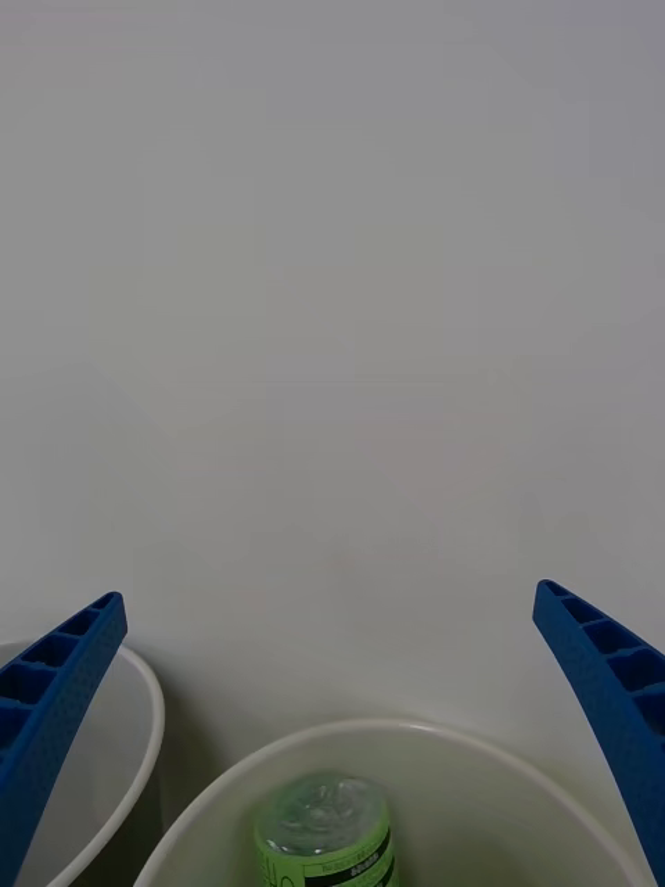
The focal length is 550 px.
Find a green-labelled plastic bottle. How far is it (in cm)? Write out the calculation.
Location: (326, 832)
Edges: (255, 830), (391, 830)
Size in the image = 391 - 255 = 136 px
Actual size ~ 6.6 cm
Distance from the camera = focal length * actual size / size in the image = 550 * 6.6 / 136 = 26.7 cm
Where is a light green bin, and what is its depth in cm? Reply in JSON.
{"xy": [376, 742], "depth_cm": 28.6}
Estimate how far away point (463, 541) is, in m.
0.246
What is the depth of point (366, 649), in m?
0.279
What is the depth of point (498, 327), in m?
0.225
